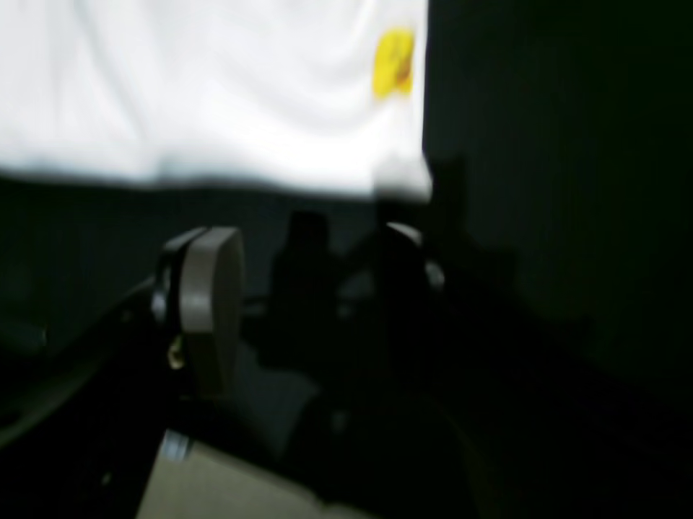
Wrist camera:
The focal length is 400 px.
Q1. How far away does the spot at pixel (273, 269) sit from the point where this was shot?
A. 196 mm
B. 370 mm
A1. A.

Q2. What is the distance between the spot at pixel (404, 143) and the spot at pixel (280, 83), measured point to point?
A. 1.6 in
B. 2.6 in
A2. B.

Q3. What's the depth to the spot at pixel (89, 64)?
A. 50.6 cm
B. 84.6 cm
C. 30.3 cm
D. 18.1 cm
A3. D.

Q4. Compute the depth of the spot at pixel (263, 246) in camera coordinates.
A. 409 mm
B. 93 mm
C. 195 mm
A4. C.

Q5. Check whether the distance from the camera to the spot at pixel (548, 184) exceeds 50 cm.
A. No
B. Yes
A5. A.

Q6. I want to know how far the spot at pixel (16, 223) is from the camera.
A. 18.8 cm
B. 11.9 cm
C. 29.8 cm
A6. A.

